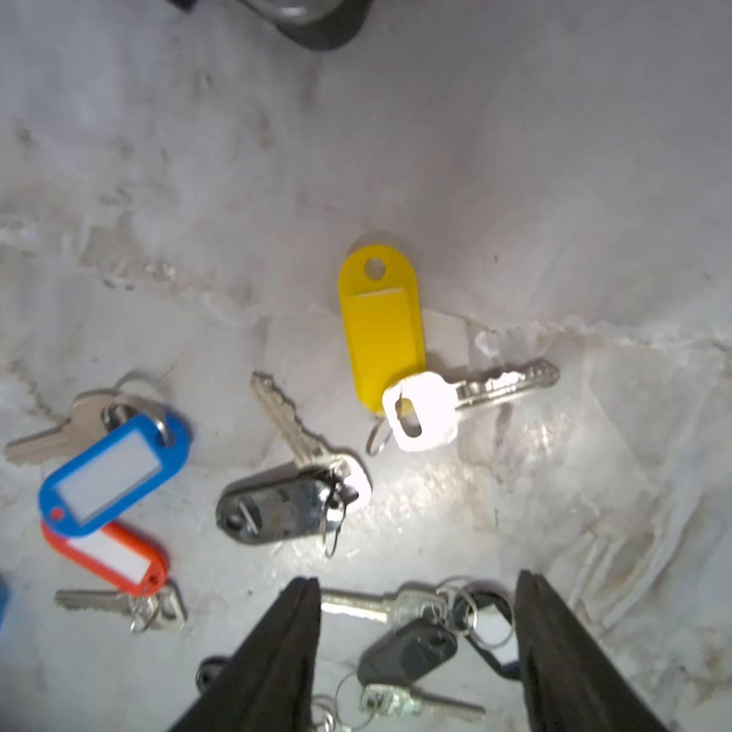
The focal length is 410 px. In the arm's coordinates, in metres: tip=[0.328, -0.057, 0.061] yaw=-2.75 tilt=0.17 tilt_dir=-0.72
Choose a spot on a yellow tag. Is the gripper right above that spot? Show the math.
Yellow tag: pixel (377, 276)
Where the gripper would land: (433, 482)
Offset right in the picture ≈ -0.017 m
Offset up in the picture ≈ 0.063 m
Picture right, in the arm's axes = (cos(yaw), sin(yaw)) = (cos(-2.75), sin(-2.75)) = (-0.924, -0.382)
Picture up, in the arm's axes = (-sin(yaw), cos(yaw)) = (0.382, -0.924)
Move = offset right × picture right + offset up × picture up = -0.017 × (-0.924, -0.382) + 0.063 × (0.382, -0.924) = (0.040, -0.052) m
Goal = tip + move = (0.328, -0.057) + (0.040, -0.052) = (0.368, -0.109) m
Distance to move = √(0.040² + (-0.052)²) = 0.066 m
Lined up (within 0.02 m)? 0.066 ≥ 0.02, so no
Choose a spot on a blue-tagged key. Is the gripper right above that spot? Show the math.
Blue-tagged key: pixel (96, 486)
Where the gripper would land: (433, 482)
Offset right in the picture ≈ -0.106 m
Offset up in the picture ≈ 0.002 m
Picture right, in the arm's axes = (cos(yaw), sin(yaw)) = (cos(-2.75), sin(-2.75)) = (-0.924, -0.382)
Picture up, in the arm's axes = (-sin(yaw), cos(yaw)) = (0.382, -0.924)
Move = offset right × picture right + offset up × picture up = -0.106 × (-0.924, -0.382) + 0.002 × (0.382, -0.924) = (0.099, 0.039) m
Goal = tip + move = (0.328, -0.057) + (0.099, 0.039) = (0.427, -0.018) m
Distance to move = √(0.099² + 0.039²) = 0.106 m
Lined up (within 0.02 m)? 0.106 ≥ 0.02, so no
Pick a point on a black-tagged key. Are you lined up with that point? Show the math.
Black-tagged key: pixel (413, 649)
Where the gripper would land: (433, 482)
Offset right in the picture ≈ -0.006 m
Offset up in the picture ≈ -0.070 m
Picture right, in the arm's axes = (cos(yaw), sin(yaw)) = (cos(-2.75), sin(-2.75)) = (-0.924, -0.382)
Picture up, in the arm's axes = (-sin(yaw), cos(yaw)) = (0.382, -0.924)
Move = offset right × picture right + offset up × picture up = -0.006 × (-0.924, -0.382) + (-0.070) × (0.382, -0.924) = (-0.021, 0.067) m
Goal = tip + move = (0.328, -0.057) + (-0.021, 0.067) = (0.307, 0.010) m
Distance to move = √((-0.021)² + 0.067²) = 0.070 m
Lined up (within 0.02 m)? 0.070 ≥ 0.02, so no
